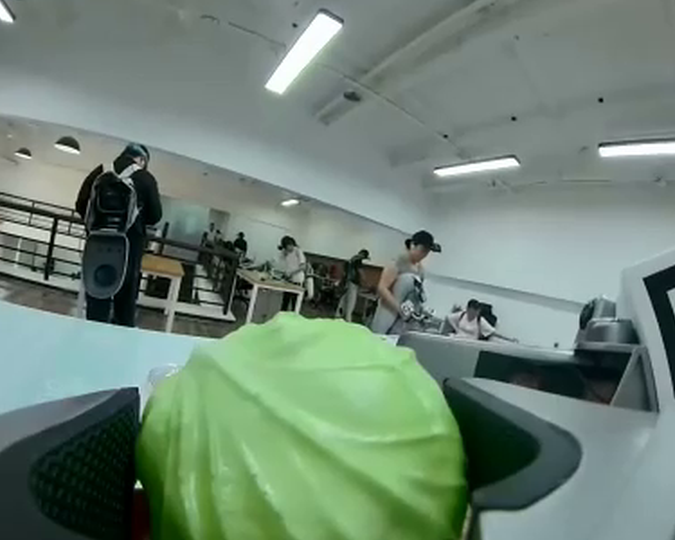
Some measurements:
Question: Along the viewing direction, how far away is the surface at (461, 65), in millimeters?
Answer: It's roughly 2323 millimeters from the lens.

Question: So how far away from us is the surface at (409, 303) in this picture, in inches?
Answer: Close to 81.6 inches.

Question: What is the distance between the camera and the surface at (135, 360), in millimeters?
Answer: Approximately 682 millimeters.

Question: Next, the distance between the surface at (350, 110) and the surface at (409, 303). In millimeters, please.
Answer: Estimated: 2715 millimeters.

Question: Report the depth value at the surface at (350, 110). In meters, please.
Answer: It's 3.342 meters away.

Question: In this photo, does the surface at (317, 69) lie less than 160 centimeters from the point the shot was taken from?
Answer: No

